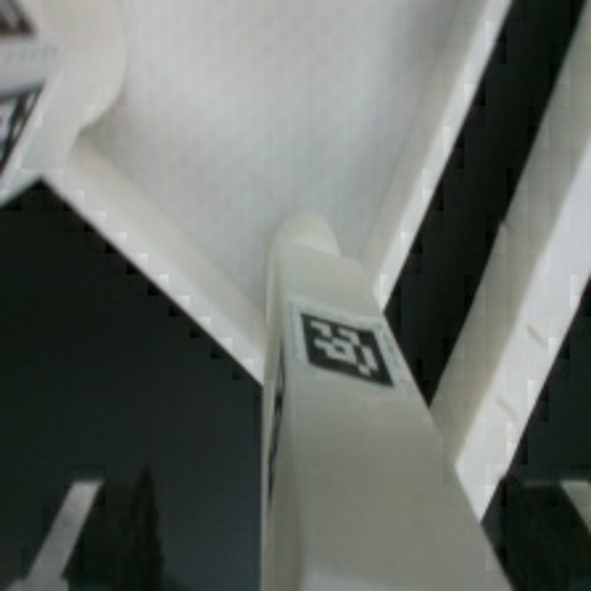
Roughly how far is the tray floor near (238, 133) from point (344, 164) in the actual scene? Write missing for anything that's not in the picture.

45 millimetres

